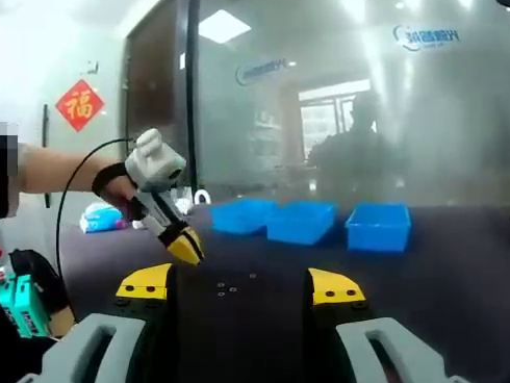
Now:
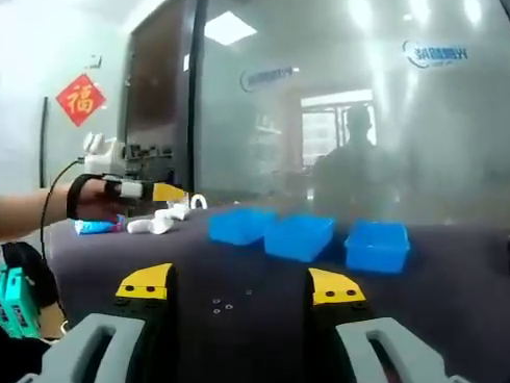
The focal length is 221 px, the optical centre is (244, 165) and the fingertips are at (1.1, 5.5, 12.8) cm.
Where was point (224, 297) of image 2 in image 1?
[228, 281]
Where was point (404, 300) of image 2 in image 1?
[406, 284]
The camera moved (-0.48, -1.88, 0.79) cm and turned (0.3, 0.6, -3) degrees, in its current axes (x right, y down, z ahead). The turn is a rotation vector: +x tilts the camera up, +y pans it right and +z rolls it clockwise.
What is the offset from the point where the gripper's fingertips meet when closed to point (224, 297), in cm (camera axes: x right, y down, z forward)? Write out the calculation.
Same point in image 1: (228, 281)
Lens distortion: too large to triangulate
Estimated depth ≈ 27.8 cm
Right of the camera ≈ -2.9 cm
Down from the camera ≈ 19.2 cm
From the fingertips = (right, down, depth) - fingertips = (-2.9, 19.2, 27.8) - (1.1, 5.5, 12.8) = (-4.0, 13.7, 15.0) cm
Between the fingers? no
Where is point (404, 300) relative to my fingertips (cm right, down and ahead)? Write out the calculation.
Same point in image 1: (406, 284)
Lens distortion: too large to triangulate
Estimated depth ≈ 20.2 cm
Right of the camera ≈ 22.1 cm
Down from the camera ≈ 18.7 cm
From the fingertips = (right, down, depth) - fingertips = (22.1, 18.7, 20.2) - (1.1, 5.5, 12.8) = (21.0, 13.2, 7.4) cm
Between the fingers? no
